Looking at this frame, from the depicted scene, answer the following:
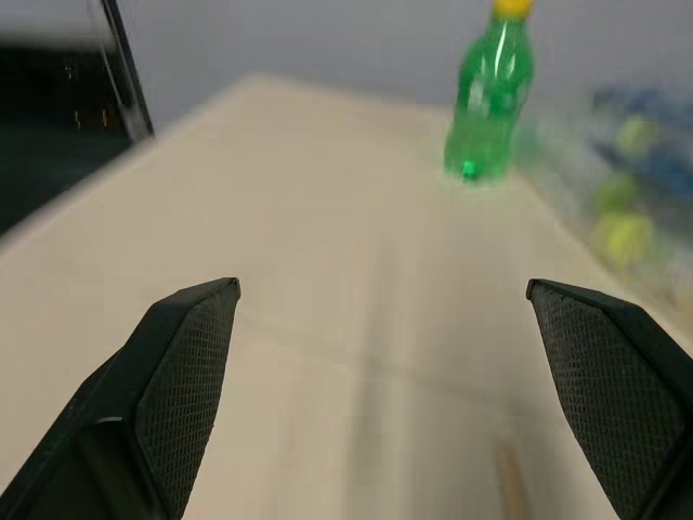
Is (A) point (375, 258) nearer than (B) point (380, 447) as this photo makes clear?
No

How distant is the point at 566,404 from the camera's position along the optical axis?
0.087 m

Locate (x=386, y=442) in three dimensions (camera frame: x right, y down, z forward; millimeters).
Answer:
(20, 95, 223)

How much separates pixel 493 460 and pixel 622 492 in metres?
0.163

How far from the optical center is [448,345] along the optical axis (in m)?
0.273

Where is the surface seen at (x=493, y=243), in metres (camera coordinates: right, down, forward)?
(0.124, -0.016, 0.362)

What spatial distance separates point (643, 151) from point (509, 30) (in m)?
0.148

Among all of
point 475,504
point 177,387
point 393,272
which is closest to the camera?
point 177,387

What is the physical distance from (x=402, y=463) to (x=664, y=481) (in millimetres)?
170

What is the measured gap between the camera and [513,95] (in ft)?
1.248

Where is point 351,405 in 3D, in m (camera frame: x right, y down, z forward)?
(0.002, 0.080, 0.237)

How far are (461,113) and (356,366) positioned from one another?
270 mm

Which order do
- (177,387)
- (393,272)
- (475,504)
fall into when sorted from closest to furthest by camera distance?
(177,387) < (475,504) < (393,272)

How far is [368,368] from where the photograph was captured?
0.257 m

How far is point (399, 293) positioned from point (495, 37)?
242mm

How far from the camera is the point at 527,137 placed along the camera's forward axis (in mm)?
426

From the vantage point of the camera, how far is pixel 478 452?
0.721ft

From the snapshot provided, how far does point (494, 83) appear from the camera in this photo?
1.228 feet

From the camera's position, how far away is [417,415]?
235 mm

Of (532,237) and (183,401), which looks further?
(532,237)

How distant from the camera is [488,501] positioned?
202 millimetres

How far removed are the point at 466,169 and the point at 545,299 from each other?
36.0 cm

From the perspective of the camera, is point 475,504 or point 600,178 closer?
point 475,504
